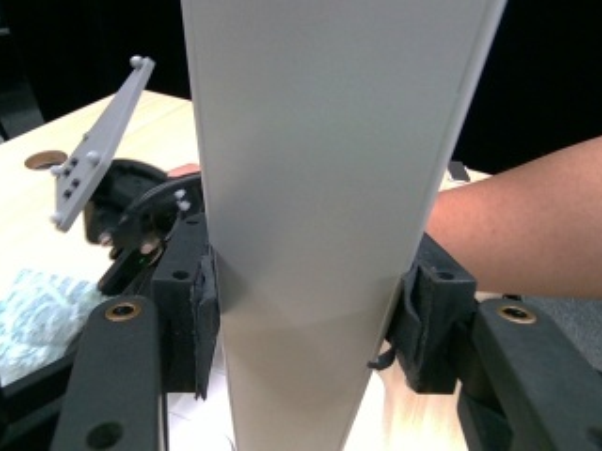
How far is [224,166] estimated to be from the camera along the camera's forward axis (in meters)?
0.071

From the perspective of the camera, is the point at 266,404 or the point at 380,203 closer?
the point at 380,203

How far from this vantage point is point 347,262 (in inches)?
3.27

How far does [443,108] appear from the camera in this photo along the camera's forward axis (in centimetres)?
6.3

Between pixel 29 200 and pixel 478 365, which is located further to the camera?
pixel 29 200

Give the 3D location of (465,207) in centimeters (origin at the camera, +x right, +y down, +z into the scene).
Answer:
(9.8, -1.1, 25.6)

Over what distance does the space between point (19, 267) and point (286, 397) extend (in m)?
0.315

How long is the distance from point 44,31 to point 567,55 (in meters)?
1.347

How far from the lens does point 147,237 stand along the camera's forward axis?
0.210 m

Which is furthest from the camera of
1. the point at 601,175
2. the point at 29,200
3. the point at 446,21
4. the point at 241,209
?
the point at 29,200

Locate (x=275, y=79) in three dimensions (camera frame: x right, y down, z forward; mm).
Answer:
(-4, -22, 61)

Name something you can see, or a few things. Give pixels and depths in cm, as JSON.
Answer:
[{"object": "cloth", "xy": [23, 318], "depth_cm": 24.4}, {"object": "flat pale post", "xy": [313, 233], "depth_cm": 7.9}]

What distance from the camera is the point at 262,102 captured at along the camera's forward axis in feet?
0.208

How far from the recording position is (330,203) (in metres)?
0.075

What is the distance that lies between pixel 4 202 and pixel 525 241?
1.531 ft

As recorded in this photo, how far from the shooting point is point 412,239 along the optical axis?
0.079m

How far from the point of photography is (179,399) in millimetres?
259
